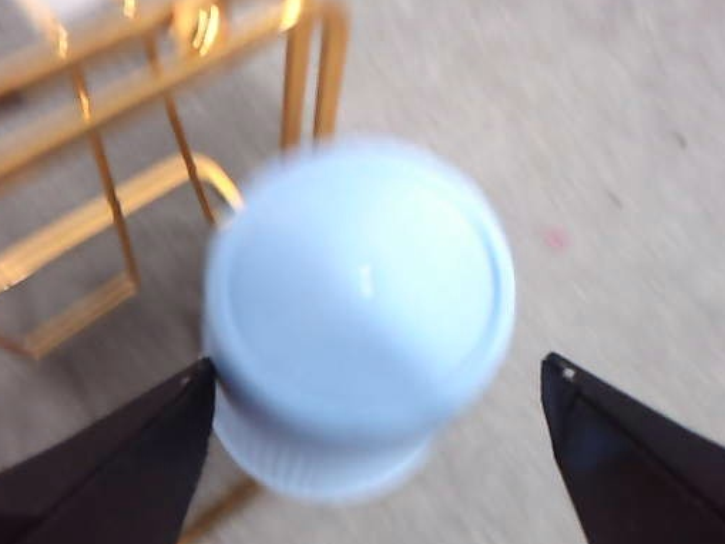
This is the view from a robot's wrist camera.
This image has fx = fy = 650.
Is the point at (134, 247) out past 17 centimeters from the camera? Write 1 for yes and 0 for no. 1
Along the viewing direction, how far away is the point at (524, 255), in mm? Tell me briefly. The point at (524, 255) appears at a camera distance of 287 millimeters.
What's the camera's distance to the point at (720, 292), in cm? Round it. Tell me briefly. The point at (720, 292) has a depth from the camera of 29 centimeters.
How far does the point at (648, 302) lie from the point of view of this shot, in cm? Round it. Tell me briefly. The point at (648, 302) appears at a camera distance of 29 centimeters.
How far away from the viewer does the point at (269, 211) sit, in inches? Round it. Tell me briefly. Seen from the camera, the point at (269, 211) lies at a depth of 5 inches.
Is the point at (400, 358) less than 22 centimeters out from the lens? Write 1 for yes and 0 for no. 1
